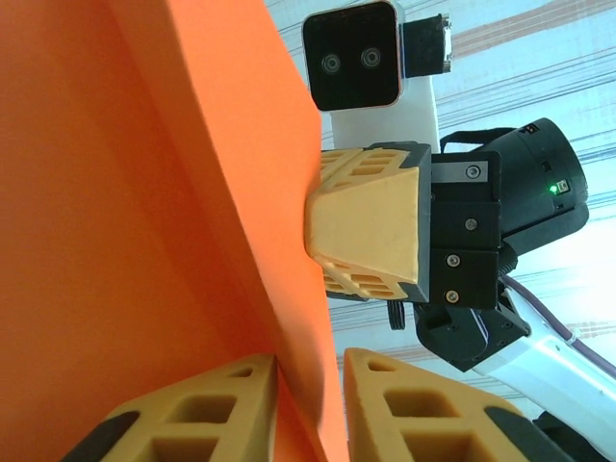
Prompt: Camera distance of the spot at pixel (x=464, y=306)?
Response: It's about 15.6 cm away.

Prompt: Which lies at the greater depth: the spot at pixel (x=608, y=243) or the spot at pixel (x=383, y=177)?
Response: The spot at pixel (x=608, y=243), I'd say.

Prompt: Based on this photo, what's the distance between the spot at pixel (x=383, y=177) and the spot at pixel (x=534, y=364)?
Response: approx 25.9 cm

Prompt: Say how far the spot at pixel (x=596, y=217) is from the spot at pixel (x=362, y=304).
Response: The distance is about 40.1 cm.

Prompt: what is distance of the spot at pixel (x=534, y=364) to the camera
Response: The camera is 27.9 cm from the spot at pixel (x=534, y=364).

